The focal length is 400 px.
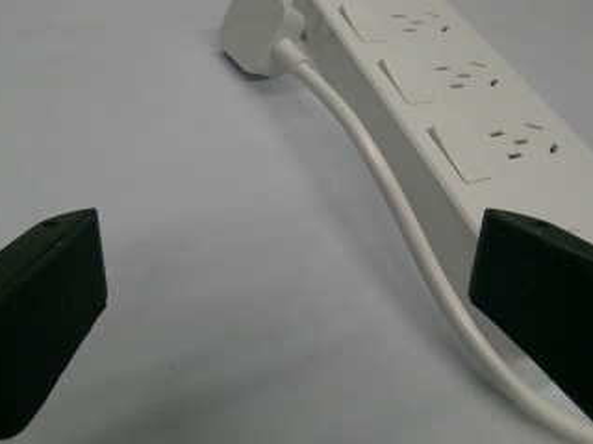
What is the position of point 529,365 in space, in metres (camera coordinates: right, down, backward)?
(0.077, 0.048, -0.141)

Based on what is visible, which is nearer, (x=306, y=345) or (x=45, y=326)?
(x=45, y=326)

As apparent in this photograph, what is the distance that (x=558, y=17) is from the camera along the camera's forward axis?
1.054ft

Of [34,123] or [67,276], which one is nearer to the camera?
[67,276]

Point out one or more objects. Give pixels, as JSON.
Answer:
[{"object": "cable", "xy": [388, 185]}]

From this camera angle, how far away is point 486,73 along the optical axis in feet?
0.68

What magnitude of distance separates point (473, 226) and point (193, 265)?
0.10m

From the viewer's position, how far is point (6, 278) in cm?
6.0

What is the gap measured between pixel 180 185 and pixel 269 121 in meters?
0.06

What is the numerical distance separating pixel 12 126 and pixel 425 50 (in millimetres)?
193

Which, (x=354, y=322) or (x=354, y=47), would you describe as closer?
(x=354, y=322)

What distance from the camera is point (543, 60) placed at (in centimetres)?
28.0

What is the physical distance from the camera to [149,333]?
124 millimetres

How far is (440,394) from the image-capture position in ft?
0.45

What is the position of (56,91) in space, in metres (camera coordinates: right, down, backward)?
(-0.106, -0.058, -0.169)

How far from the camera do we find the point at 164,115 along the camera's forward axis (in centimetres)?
17.6

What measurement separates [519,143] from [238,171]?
12.5cm

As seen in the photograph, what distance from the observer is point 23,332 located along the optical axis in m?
0.06
